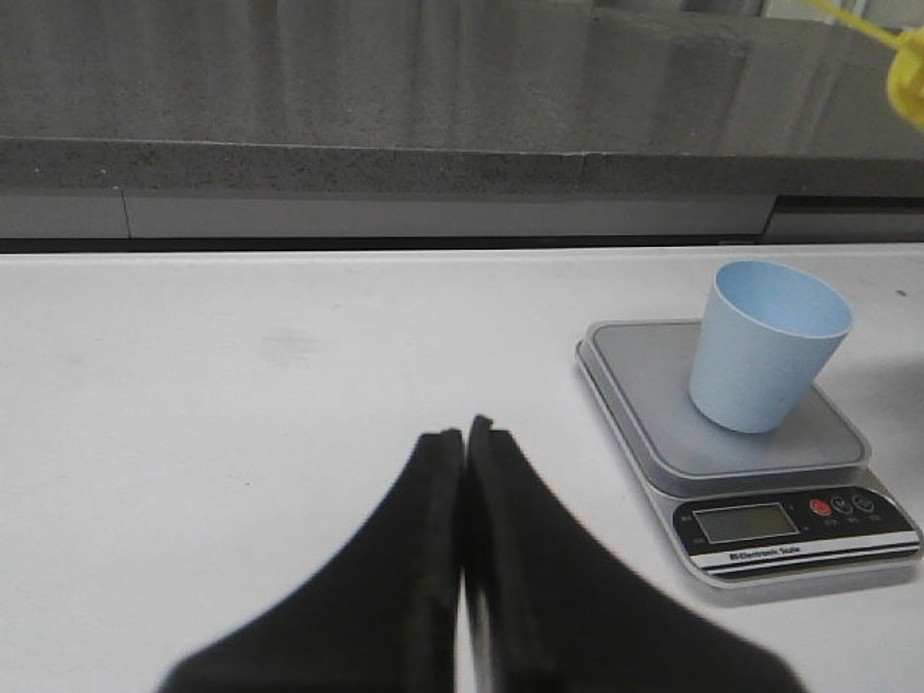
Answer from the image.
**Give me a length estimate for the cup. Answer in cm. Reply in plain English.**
10.2 cm, roughly.

